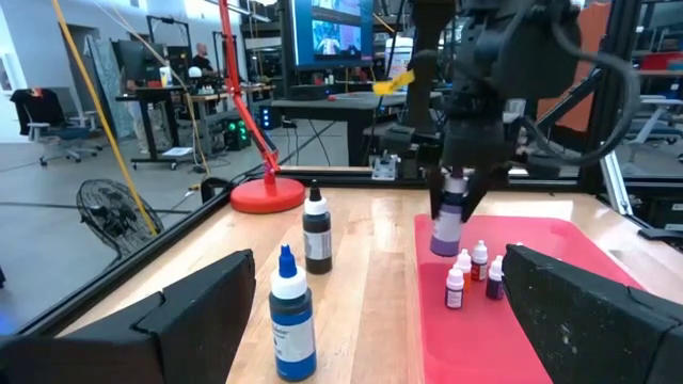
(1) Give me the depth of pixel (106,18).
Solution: 419.5 cm
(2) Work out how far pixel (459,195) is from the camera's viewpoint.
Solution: 38.8 cm
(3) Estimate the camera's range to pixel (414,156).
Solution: 38.1 cm
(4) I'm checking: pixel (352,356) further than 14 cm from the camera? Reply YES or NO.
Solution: YES
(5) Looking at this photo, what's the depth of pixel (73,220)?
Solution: 256.2 cm
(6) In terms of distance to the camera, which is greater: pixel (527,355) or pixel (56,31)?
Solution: Pixel (56,31)
